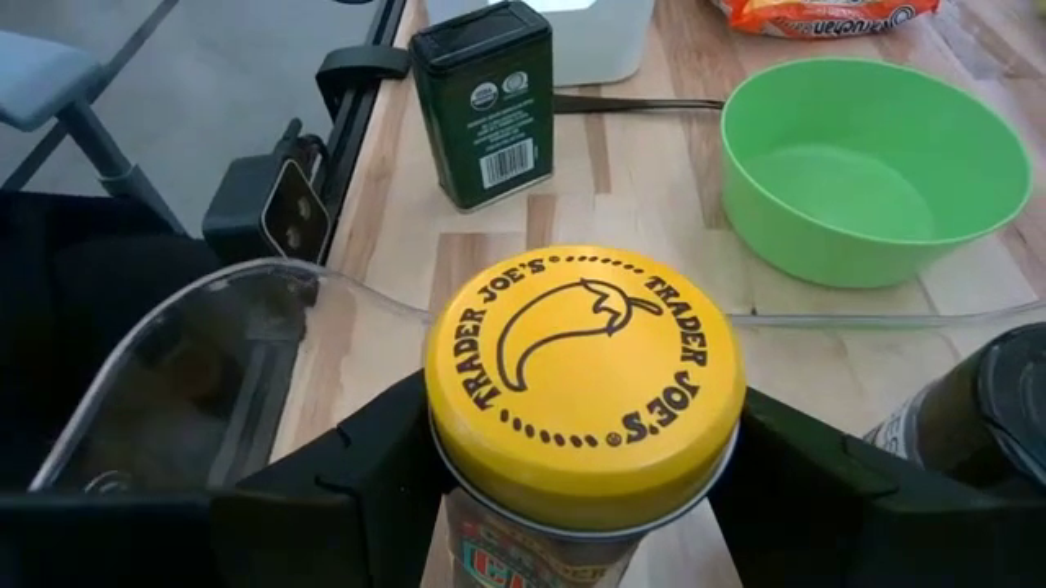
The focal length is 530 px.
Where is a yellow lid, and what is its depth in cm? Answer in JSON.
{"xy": [585, 381], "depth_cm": 7.5}
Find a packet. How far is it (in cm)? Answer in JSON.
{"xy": [852, 23], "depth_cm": 34.0}
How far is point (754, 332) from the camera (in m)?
0.225
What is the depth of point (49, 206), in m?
0.518
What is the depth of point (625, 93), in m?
0.326
